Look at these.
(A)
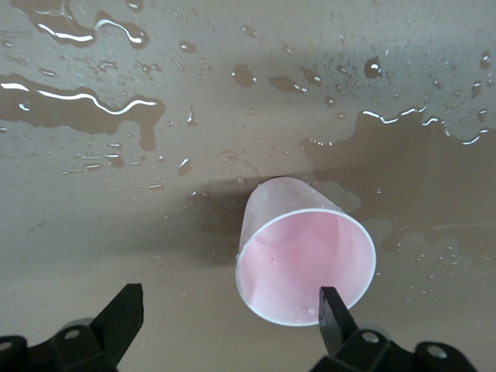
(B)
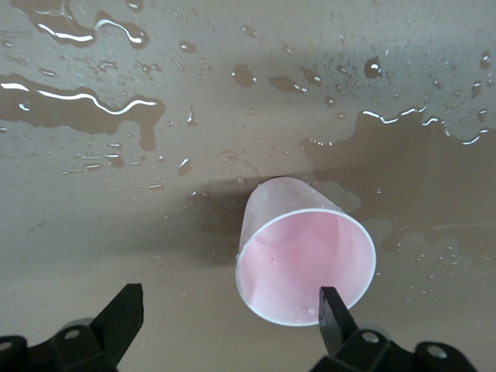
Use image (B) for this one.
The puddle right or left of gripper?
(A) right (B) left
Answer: (B)
